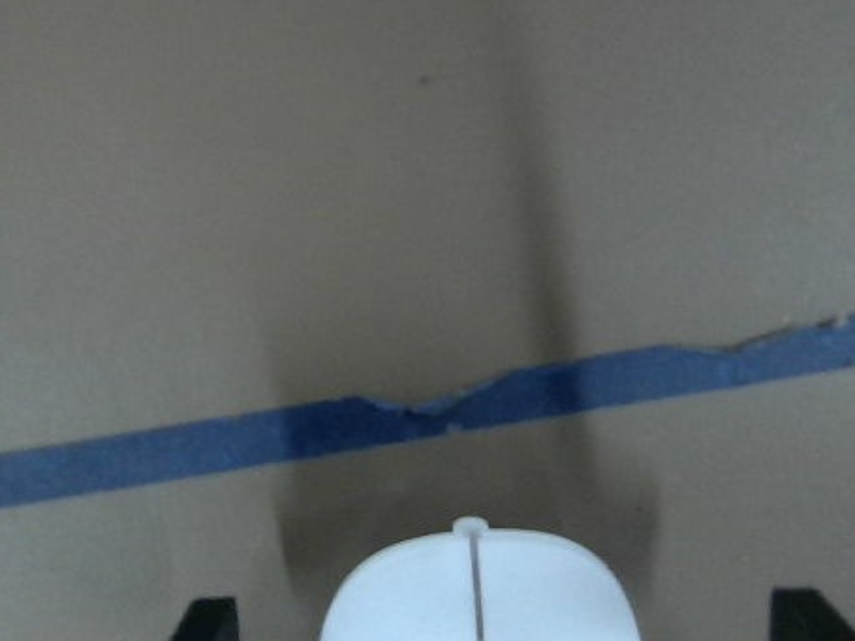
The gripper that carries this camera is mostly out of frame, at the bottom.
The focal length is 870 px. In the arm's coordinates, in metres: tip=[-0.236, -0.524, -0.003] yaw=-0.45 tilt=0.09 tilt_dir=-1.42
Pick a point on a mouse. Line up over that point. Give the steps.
Mouse: at (474, 636)
Going straight down, the gripper lands at: (498, 611)
Offset right in the image ≈ -0.006 m
Offset up in the image ≈ 0.006 m (as if seen from straight overhead; perspective puts the point's pixel below the landing spot)
Image right, in the arm's axes = (cos(yaw), sin(yaw)) = (cos(-0.45), sin(-0.45)) = (0.900, -0.435)
Image up, in the arm's axes = (-sin(yaw), cos(yaw)) = (0.435, 0.900)
Move = offset right × image right + offset up × image up = -0.006 × (0.900, -0.435) + 0.006 × (0.435, 0.900) = (-0.003, 0.008) m
New position = tip + move = (-0.236, -0.524) + (-0.003, 0.008) = (-0.239, -0.516) m
Distance to move = √((-0.003)² + 0.008²) = 0.009 m
Lined up before the move (within 0.02 m)? 0.009 < 0.02, so yes
